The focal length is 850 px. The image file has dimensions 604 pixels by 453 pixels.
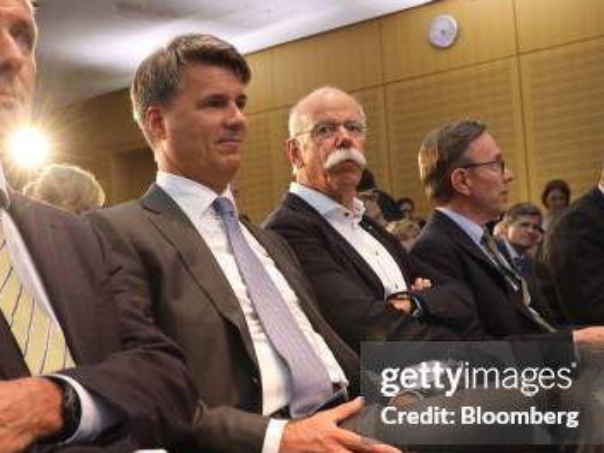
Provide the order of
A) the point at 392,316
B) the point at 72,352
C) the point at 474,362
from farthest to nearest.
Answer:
the point at 392,316 > the point at 474,362 > the point at 72,352

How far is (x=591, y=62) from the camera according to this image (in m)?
7.12

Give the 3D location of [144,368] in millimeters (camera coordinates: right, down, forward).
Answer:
(-228, 205, 1209)

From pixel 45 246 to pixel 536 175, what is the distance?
652 centimetres

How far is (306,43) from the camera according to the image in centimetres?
853

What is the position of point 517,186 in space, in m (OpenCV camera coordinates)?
(1.85, -0.34, 7.42)

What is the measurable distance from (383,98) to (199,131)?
247 inches

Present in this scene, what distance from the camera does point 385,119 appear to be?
814 centimetres

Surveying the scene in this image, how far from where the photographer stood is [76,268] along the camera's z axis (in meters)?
1.31

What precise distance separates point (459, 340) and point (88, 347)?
1153 millimetres

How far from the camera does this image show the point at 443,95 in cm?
780

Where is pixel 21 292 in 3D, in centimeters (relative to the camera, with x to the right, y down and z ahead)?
(-40, 9, 119)

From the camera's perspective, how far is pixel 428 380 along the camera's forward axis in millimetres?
1587

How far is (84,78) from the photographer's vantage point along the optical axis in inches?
367

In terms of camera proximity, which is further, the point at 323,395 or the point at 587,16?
the point at 587,16

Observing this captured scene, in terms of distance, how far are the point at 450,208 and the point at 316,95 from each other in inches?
21.4

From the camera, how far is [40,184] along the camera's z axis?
115 inches

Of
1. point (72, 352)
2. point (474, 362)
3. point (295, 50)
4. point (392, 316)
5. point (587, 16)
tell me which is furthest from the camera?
point (295, 50)

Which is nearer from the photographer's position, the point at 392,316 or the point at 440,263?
the point at 392,316

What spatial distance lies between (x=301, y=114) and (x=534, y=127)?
515cm

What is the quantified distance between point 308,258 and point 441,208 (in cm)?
64

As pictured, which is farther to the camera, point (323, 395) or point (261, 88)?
point (261, 88)

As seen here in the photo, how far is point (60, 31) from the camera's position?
7879 mm
